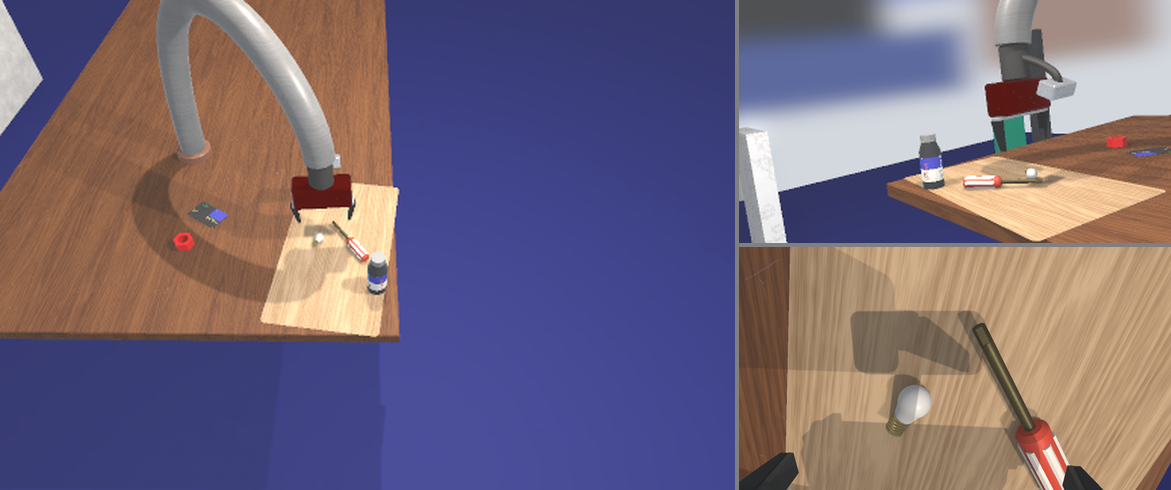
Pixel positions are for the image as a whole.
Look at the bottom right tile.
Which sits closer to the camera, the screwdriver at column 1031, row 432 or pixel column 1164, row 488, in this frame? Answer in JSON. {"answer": "screwdriver at column 1031, row 432"}
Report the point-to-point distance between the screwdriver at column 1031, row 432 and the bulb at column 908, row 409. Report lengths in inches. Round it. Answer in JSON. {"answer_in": 3}
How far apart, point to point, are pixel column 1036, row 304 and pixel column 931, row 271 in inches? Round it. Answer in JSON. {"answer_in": 2}
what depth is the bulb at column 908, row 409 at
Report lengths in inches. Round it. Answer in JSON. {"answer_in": 6}
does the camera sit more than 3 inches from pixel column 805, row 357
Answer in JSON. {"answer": true}
